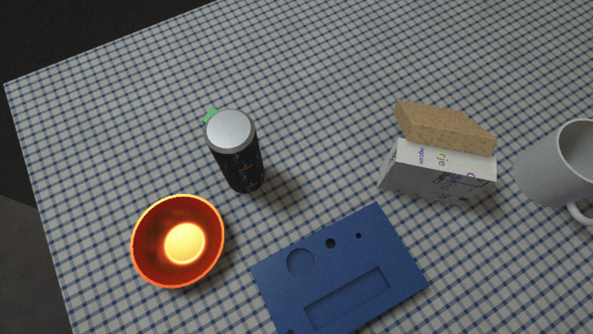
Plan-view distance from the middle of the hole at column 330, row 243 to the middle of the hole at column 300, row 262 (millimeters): 43 mm
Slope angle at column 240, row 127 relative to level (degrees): 0 deg
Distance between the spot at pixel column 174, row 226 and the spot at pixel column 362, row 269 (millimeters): 243 mm
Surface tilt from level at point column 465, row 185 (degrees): 90 deg
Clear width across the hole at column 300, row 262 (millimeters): 34 mm
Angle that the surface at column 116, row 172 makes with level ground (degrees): 0 deg
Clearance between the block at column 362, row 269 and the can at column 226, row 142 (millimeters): 90 mm
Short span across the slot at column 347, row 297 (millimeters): 27 mm
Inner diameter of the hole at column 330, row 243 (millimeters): 13 mm
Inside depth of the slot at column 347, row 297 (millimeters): 9 mm
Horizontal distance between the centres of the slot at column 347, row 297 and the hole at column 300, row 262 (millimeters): 67 mm
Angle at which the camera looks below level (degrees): 67 deg
